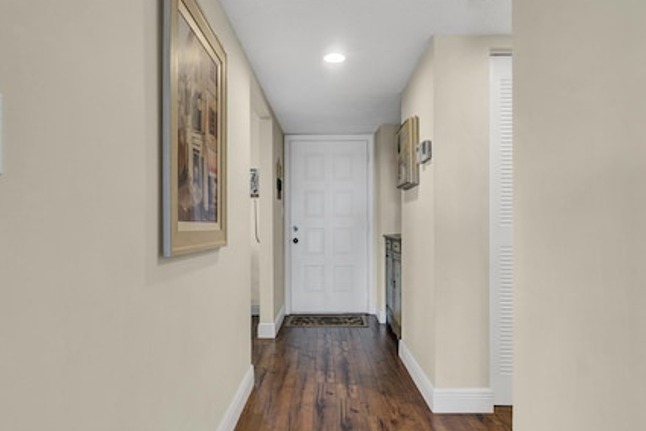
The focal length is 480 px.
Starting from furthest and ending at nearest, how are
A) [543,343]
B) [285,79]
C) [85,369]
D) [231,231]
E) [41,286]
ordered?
1. [285,79]
2. [231,231]
3. [543,343]
4. [85,369]
5. [41,286]

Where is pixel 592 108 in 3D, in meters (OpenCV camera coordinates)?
(0.62, -0.25, 1.10)

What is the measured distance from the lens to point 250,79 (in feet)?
10.7

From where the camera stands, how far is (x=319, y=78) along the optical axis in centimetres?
352

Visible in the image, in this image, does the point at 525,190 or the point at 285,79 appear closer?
the point at 525,190

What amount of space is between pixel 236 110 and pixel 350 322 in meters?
3.01

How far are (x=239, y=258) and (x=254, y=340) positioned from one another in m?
1.84

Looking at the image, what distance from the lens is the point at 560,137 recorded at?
1261 mm

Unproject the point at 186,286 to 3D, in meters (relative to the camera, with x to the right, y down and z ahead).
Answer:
(-0.51, 0.26, 1.77)

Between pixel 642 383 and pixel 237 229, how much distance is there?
224 centimetres

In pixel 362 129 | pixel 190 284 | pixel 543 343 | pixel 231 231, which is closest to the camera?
pixel 543 343

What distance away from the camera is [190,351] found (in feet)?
5.91

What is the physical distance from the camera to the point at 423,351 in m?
3.11

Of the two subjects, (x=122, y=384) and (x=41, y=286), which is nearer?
(x=41, y=286)

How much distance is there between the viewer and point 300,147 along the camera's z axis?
18.6ft

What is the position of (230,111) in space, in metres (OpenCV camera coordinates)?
(-0.51, -0.57, 2.65)

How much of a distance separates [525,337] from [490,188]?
1484mm

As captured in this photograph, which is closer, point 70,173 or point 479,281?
point 70,173

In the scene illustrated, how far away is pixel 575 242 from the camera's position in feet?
3.86

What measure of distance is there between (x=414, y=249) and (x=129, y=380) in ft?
8.32

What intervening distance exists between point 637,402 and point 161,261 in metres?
1.29

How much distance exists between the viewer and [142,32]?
136 centimetres

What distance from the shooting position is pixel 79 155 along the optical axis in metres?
1.01
